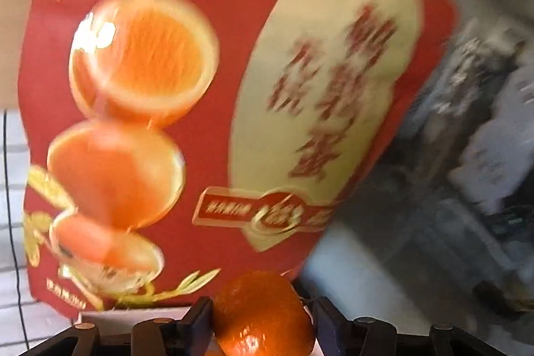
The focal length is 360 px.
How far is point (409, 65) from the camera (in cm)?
22.1
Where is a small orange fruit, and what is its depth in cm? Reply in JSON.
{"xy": [263, 330], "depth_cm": 12.6}
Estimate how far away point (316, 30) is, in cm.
17.6
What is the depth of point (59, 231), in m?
0.22
